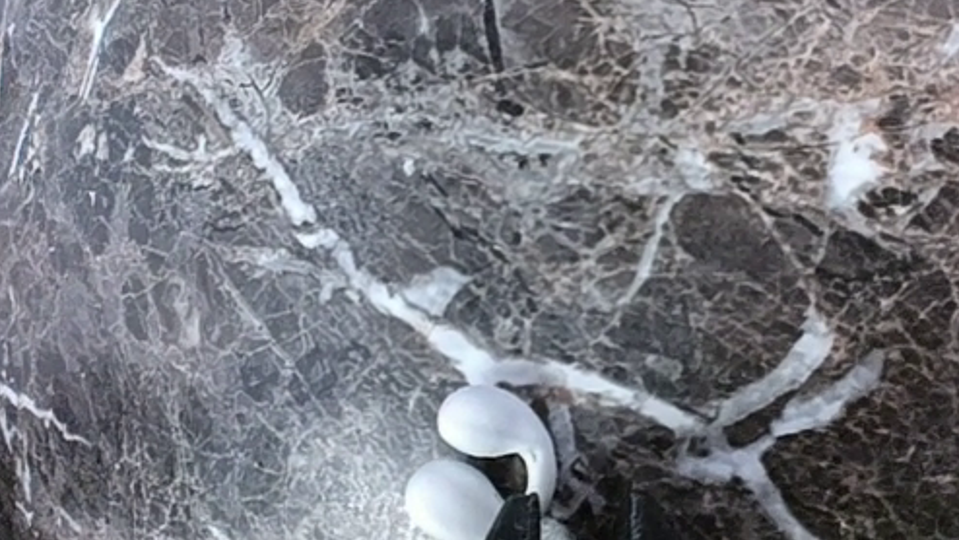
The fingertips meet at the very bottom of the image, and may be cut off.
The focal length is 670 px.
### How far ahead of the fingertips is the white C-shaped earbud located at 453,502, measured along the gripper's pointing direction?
7 mm

